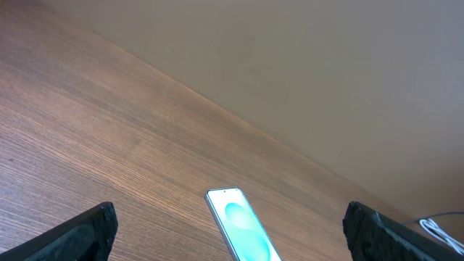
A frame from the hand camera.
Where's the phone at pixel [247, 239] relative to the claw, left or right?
right
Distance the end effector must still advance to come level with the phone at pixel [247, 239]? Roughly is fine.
15 centimeters
